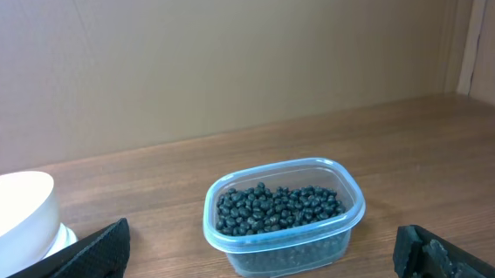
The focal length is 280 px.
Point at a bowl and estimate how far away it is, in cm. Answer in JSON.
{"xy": [280, 253], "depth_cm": 26.0}
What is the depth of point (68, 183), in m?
0.53
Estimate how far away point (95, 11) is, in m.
0.50
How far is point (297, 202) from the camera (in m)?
0.32
